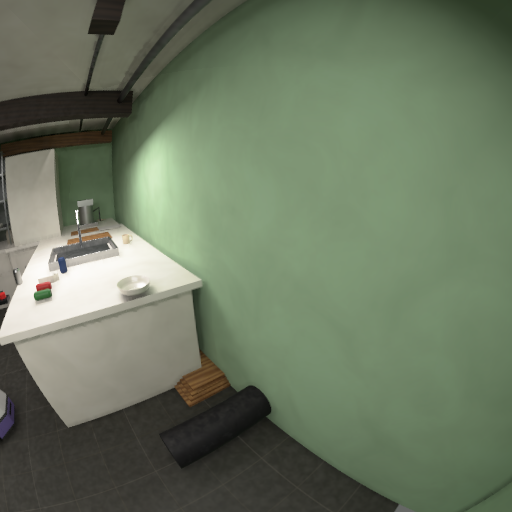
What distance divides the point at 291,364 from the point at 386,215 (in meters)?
0.867

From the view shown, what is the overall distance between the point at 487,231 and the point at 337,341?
0.693 m

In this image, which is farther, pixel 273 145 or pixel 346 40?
pixel 273 145

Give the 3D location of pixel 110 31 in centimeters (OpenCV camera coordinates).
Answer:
(-74.5, -115.0, 69.0)

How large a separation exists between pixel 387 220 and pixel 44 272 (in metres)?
2.435

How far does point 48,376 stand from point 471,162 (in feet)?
7.179

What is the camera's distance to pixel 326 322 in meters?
0.939

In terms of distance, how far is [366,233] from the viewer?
2.426 feet

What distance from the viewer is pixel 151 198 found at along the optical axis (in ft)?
7.310

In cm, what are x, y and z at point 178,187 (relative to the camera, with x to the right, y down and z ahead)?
(-58.0, -51.3, 170.3)

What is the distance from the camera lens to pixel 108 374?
4.203ft

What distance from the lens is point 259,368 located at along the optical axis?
54.59 inches

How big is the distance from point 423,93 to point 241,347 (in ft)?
5.187

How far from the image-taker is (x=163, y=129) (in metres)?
1.763

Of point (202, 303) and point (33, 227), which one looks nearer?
point (202, 303)

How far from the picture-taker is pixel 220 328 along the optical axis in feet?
5.400

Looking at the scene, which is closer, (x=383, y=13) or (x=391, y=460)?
(x=383, y=13)

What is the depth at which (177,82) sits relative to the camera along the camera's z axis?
1.467 meters

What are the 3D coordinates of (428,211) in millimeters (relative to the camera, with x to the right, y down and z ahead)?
(497, -128, 567)

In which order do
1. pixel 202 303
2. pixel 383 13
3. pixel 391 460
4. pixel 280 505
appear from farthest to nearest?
pixel 202 303
pixel 280 505
pixel 391 460
pixel 383 13

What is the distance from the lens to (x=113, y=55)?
1187 mm

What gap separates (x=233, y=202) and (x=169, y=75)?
55.84 inches

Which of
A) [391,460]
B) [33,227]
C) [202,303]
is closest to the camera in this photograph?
[391,460]
